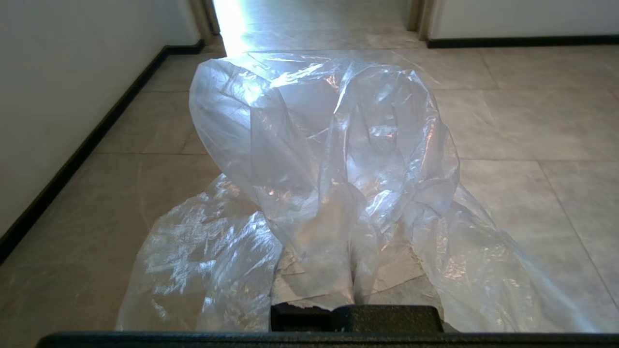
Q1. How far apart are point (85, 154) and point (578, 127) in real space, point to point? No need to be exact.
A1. Point (85, 154) and point (578, 127) sit about 179 centimetres from each other.

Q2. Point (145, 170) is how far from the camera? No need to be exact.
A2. Point (145, 170) lies at roughly 110 centimetres from the camera.

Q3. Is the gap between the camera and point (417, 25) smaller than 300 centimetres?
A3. yes

